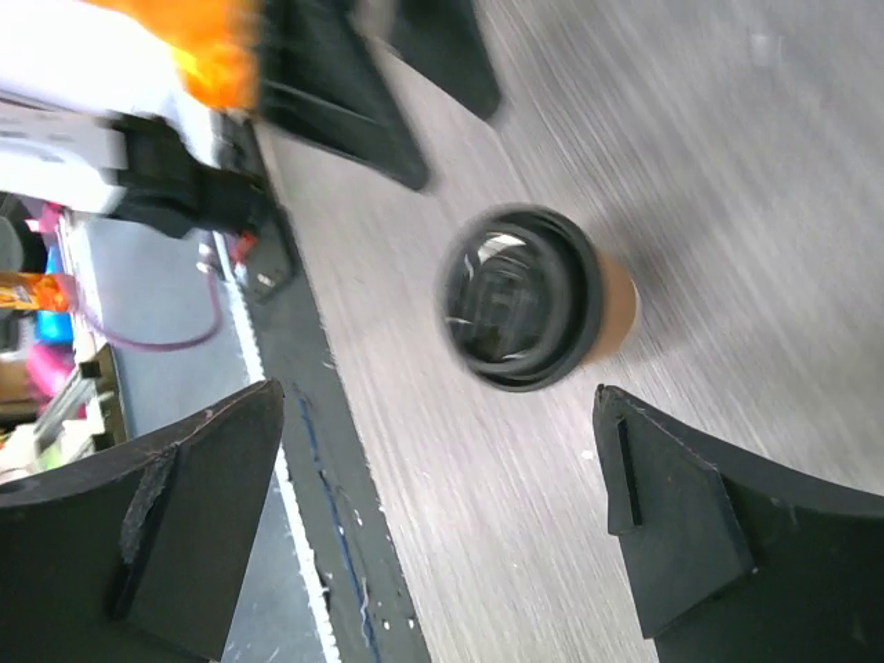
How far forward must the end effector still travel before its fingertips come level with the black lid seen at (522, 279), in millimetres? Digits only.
90

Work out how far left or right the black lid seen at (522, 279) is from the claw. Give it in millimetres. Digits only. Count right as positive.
+37

